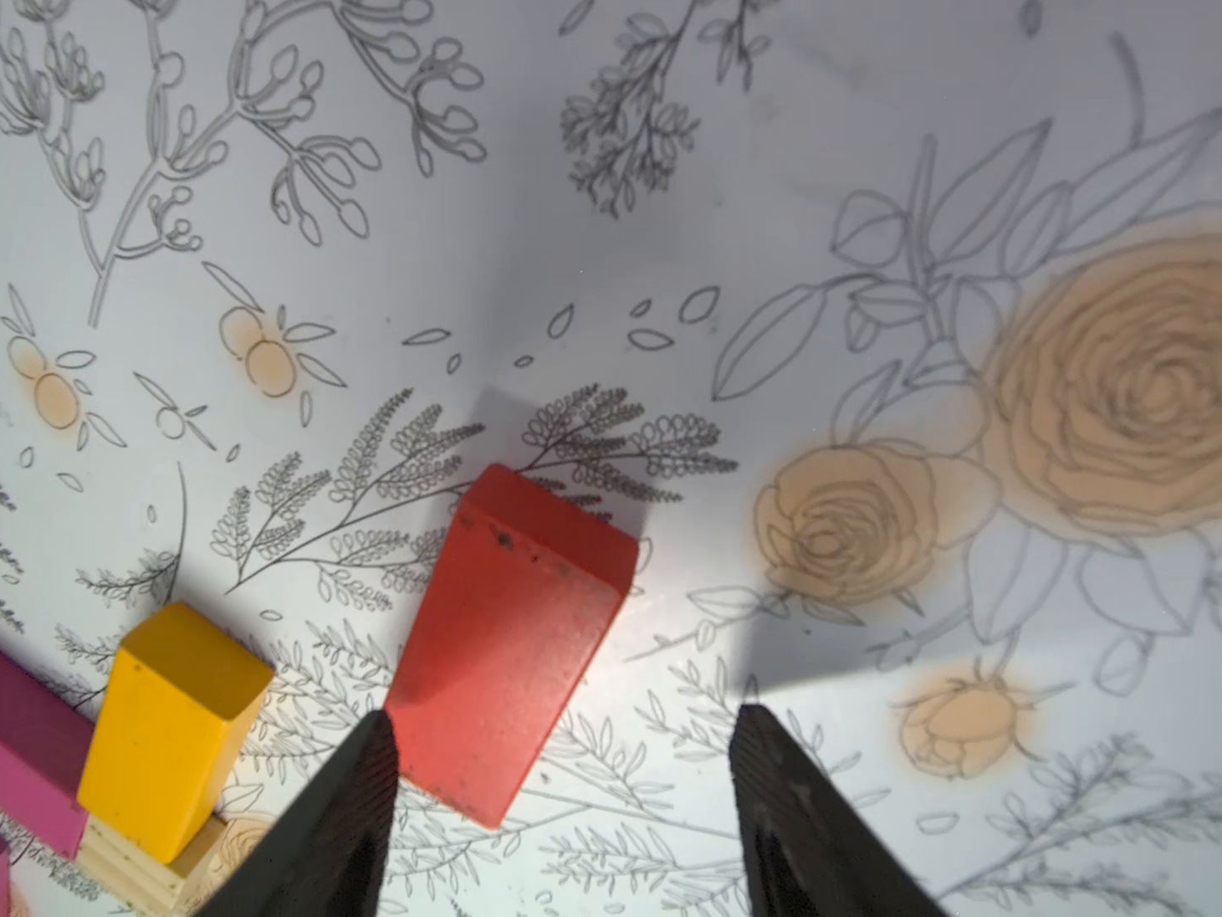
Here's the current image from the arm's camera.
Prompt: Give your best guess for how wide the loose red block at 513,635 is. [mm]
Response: 29 mm

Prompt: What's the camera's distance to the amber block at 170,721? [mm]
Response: 121 mm

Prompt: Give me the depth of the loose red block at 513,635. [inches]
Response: 3.6 in

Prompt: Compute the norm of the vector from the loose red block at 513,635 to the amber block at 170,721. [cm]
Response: 8.7 cm

